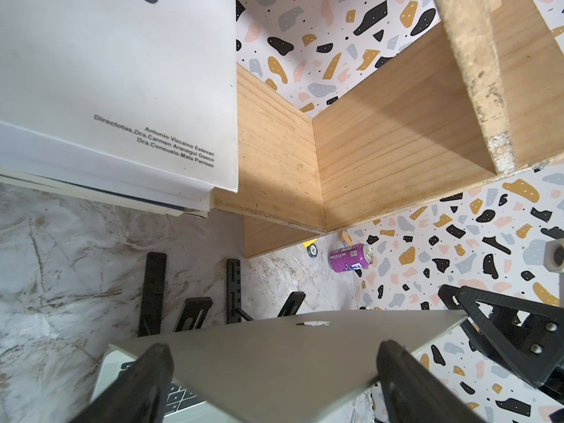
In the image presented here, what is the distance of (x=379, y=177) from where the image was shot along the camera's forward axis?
31.7 centimetres

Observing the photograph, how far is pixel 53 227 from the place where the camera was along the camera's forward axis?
11.91 inches

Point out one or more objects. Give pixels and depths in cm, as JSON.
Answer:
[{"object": "black folding stand", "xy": [234, 286], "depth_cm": 45.2}]

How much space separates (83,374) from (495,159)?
488 millimetres

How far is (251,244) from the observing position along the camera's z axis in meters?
0.488

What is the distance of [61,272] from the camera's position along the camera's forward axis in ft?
0.967

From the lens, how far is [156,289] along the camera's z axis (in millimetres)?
358

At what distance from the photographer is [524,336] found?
0.206 meters

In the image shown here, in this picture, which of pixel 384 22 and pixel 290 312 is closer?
pixel 290 312

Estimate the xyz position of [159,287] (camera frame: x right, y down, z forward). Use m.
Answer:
(-0.191, 0.111, 0.362)

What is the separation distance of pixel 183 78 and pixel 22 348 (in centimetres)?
33.4

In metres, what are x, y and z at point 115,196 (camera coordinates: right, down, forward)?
(-0.107, -0.009, 0.151)

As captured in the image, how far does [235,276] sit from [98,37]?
15.40 inches

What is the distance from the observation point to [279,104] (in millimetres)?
367

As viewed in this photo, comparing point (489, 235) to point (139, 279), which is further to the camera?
point (489, 235)

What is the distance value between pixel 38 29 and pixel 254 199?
7.64 inches

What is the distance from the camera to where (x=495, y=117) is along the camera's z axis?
0.508 ft

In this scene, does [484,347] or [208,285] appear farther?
[208,285]
